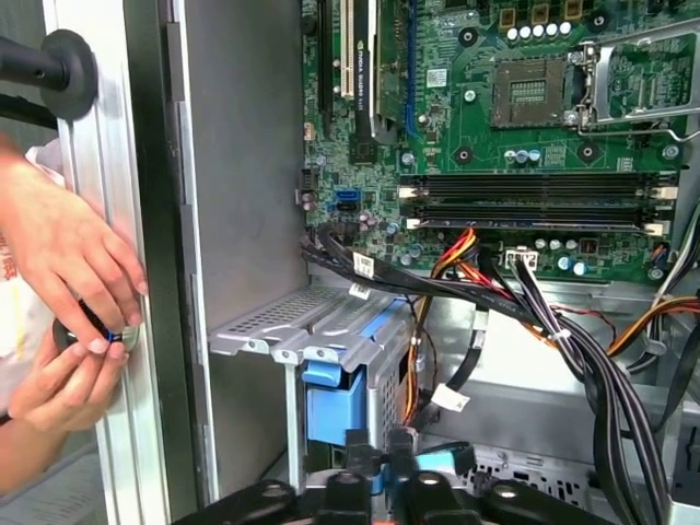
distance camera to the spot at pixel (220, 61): 23.4 cm.
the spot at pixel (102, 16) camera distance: 39.4 cm.
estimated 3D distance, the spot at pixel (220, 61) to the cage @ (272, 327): 14.8 cm.
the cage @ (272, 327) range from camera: 24.1 cm.
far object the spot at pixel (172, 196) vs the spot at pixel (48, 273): The spot at pixel (48, 273).
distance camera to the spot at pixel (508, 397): 32.4 cm.
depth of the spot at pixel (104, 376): 41.5 cm.
